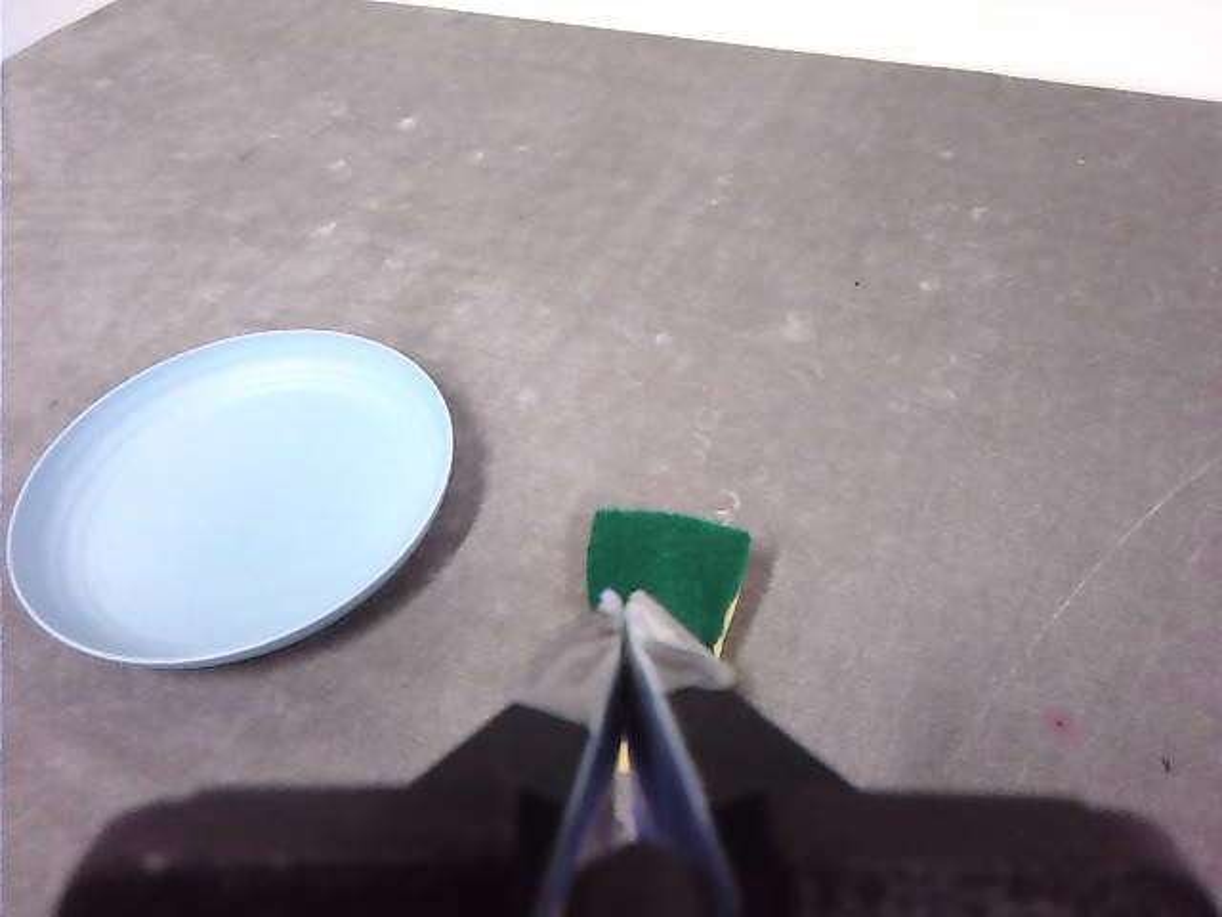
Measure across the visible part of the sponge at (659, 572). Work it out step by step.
Physical size ≈ 6.4 cm
Edge pixels: (587, 552), (739, 595)
Size in pixels = √((739 − 587)² + (595 − 552)²) = 158 px
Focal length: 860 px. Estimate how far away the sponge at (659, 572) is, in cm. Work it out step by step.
Distance from the camera = focal length × physical size ÷ size in pixels = 860 × 6.4 ÷ 158 = 34.8 cm
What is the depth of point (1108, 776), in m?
0.314
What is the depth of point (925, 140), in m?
0.605
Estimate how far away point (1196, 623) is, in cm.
35.1
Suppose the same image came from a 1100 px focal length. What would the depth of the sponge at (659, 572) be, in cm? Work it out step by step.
Distance from the camera = focal length × physical size ÷ size in pixels = 1100 × 6.4 ÷ 158 = 44.6 cm
